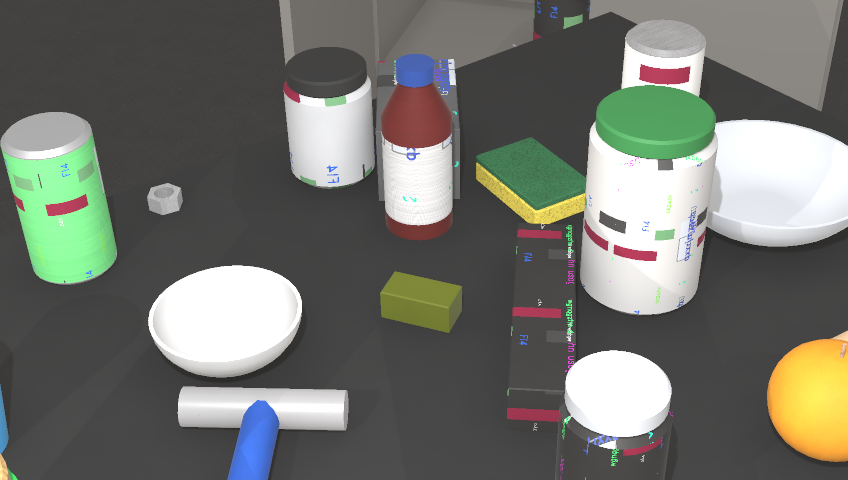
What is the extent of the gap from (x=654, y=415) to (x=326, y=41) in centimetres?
110.4

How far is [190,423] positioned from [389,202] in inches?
10.43

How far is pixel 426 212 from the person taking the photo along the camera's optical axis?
961 mm

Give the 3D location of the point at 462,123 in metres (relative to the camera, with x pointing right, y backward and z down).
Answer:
(0.036, -1.128, -0.110)

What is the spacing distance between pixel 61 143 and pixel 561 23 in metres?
1.171

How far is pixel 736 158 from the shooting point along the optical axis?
3.397 feet

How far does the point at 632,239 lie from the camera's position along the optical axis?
84.7 cm

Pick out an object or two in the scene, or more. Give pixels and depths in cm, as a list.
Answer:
- block [421,301]: 87.2 cm
- hammer [261,419]: 77.4 cm

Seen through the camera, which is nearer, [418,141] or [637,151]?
[637,151]

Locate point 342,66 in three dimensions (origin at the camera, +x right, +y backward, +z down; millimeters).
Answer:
(-68, -1001, -145)

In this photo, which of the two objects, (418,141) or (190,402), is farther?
(418,141)

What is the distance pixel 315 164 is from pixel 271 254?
0.100 m

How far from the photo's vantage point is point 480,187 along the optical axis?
1038 millimetres

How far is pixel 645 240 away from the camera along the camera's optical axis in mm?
845

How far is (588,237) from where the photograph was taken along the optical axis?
882 mm

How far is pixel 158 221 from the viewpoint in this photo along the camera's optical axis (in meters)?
1.005

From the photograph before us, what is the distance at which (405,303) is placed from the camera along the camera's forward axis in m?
0.878

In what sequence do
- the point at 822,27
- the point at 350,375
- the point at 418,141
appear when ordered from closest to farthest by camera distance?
the point at 350,375, the point at 418,141, the point at 822,27
